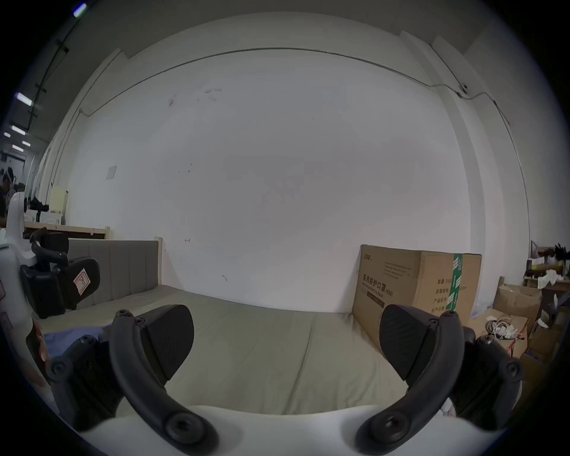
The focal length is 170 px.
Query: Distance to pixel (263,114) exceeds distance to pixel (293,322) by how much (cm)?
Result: approx. 27.9 cm
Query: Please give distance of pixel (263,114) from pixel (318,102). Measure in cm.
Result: approx. 48.8 cm
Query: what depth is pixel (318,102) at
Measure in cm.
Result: approx. 115.2 cm
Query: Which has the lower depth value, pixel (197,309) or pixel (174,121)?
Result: pixel (197,309)
